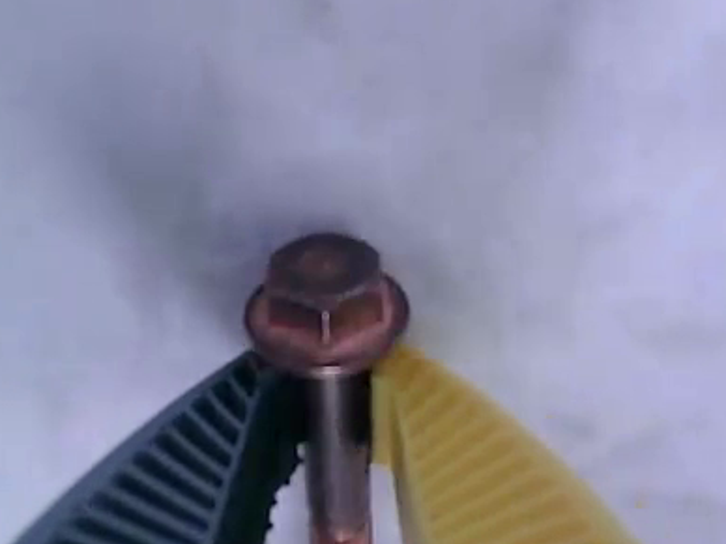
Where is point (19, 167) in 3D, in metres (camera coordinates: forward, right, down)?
(0.112, -0.046, -0.014)

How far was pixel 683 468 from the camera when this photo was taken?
125 millimetres

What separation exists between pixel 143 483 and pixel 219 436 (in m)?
0.010

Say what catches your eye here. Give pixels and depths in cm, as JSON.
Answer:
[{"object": "bolt", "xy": [330, 341], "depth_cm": 10.3}]

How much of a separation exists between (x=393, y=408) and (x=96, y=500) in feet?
0.122

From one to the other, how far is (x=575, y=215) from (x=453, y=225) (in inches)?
0.61

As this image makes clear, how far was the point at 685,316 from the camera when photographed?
0.112m

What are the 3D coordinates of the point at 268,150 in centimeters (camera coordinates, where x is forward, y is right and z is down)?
(10.7, -1.2, -1.6)

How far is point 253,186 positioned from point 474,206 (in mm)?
29

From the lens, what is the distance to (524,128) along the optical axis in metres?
0.101

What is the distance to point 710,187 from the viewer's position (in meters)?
0.103

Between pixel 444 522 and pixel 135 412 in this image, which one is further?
pixel 135 412

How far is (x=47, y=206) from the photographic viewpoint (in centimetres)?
11.4

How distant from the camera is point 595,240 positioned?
0.108m

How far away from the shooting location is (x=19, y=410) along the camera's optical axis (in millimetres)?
133

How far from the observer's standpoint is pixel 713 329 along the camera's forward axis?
0.370ft

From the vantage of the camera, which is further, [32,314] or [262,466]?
[32,314]
